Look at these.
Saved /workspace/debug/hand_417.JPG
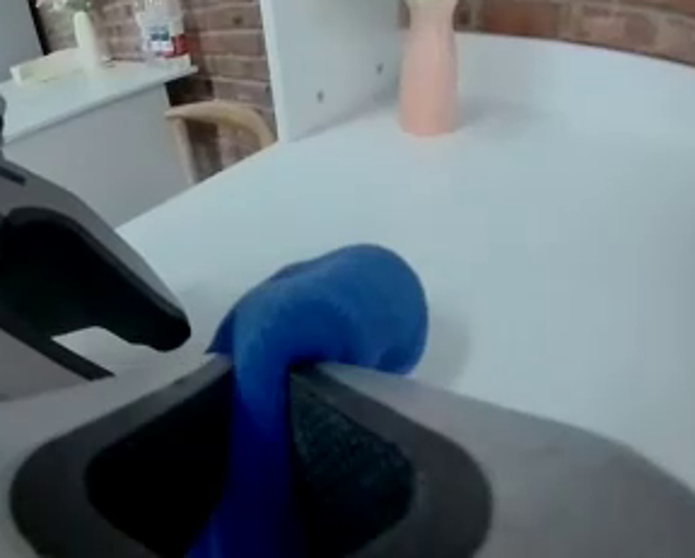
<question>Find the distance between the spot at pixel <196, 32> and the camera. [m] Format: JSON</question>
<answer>{"value_m": 0.71}</answer>
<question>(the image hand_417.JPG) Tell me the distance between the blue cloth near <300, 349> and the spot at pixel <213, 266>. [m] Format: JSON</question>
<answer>{"value_m": 0.13}</answer>
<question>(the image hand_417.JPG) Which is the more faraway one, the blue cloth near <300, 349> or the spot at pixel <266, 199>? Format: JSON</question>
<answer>{"value": "spot at pixel <266, 199>"}</answer>
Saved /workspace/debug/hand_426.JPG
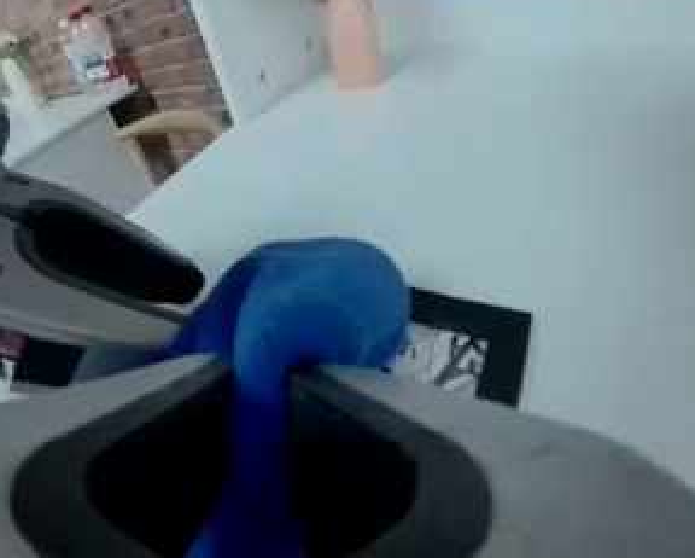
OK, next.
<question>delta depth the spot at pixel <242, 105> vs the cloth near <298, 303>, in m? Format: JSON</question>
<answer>{"value_m": 0.23}</answer>
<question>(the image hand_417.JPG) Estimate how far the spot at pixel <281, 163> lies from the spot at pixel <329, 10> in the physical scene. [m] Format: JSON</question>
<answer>{"value_m": 0.17}</answer>
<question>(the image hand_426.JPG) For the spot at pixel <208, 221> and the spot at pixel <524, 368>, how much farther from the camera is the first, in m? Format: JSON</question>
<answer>{"value_m": 0.11}</answer>
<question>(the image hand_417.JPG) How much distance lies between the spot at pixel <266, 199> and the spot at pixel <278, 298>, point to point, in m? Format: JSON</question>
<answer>{"value_m": 0.18}</answer>
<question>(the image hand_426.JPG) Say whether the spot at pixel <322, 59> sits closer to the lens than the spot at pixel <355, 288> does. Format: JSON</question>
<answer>{"value": false}</answer>
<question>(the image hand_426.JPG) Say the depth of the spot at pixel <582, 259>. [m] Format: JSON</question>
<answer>{"value_m": 0.18}</answer>
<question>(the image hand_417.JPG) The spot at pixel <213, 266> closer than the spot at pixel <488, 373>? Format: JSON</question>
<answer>{"value": false}</answer>
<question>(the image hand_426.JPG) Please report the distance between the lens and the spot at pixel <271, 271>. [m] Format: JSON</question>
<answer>{"value_m": 0.12}</answer>
